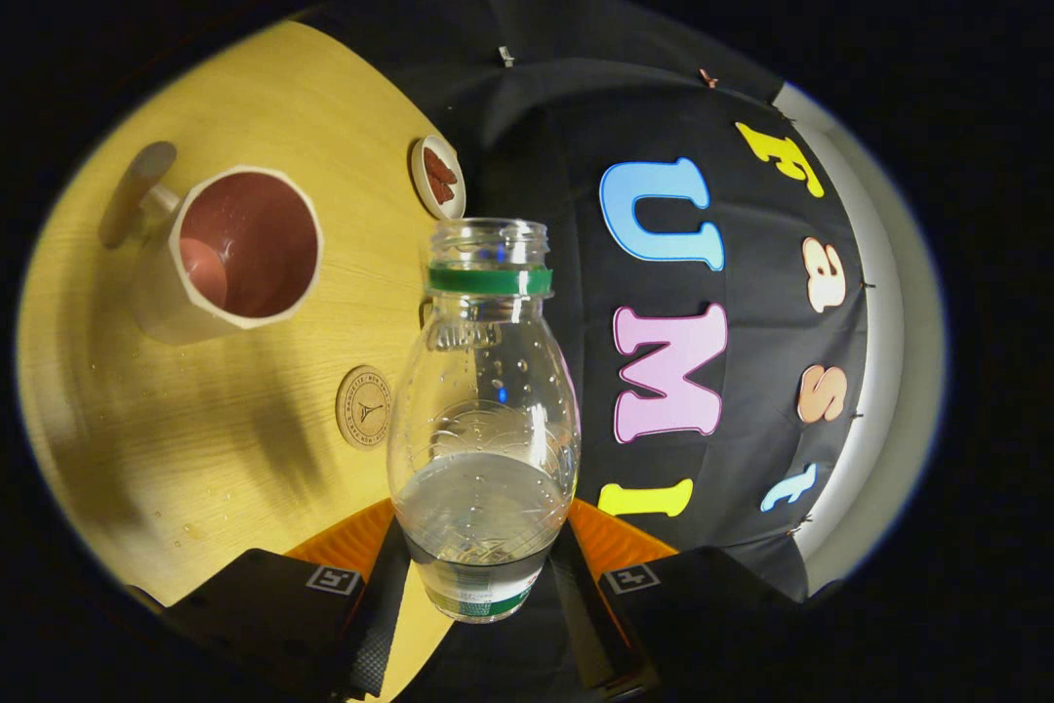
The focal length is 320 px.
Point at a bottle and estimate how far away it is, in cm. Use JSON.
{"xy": [483, 410], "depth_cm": 8.3}
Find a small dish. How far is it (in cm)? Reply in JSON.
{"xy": [438, 177], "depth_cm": 52.2}
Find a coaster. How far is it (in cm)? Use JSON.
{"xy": [364, 406], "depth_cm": 31.1}
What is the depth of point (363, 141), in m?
0.315
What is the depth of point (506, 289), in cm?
7.8
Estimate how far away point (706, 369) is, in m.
0.615
